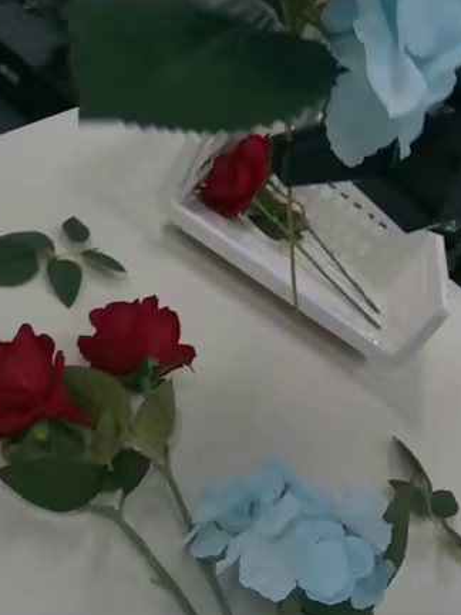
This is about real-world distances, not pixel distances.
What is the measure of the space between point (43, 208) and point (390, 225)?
0.508m

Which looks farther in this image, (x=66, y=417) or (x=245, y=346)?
(x=245, y=346)

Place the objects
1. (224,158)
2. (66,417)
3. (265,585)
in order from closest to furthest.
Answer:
(265,585)
(66,417)
(224,158)

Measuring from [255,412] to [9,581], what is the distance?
0.902 feet

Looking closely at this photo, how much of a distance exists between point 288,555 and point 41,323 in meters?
0.285

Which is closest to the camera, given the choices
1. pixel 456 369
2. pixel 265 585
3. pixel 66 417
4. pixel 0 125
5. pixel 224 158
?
pixel 265 585

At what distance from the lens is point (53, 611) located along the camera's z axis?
12.65 inches

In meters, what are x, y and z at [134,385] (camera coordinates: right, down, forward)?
(-0.077, 0.063, 0.449)

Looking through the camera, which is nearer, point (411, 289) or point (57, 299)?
point (57, 299)

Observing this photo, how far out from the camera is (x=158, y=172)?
0.772 metres

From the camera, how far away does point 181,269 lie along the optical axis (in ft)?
2.101

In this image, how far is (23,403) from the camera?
348 millimetres

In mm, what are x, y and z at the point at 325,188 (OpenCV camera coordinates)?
(142, -176, 852)

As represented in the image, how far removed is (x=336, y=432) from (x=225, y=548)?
0.243 m

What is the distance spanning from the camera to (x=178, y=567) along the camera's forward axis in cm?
38.2

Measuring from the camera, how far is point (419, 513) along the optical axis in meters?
0.555

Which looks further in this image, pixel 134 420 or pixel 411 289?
pixel 411 289

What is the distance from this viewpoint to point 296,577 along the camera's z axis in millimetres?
312

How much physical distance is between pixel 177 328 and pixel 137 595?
0.701 feet

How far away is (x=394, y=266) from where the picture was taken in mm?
863

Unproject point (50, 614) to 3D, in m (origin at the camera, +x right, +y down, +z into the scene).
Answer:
(-0.108, 0.184, 0.319)

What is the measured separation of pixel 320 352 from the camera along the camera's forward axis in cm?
67.1

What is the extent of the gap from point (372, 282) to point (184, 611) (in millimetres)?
612
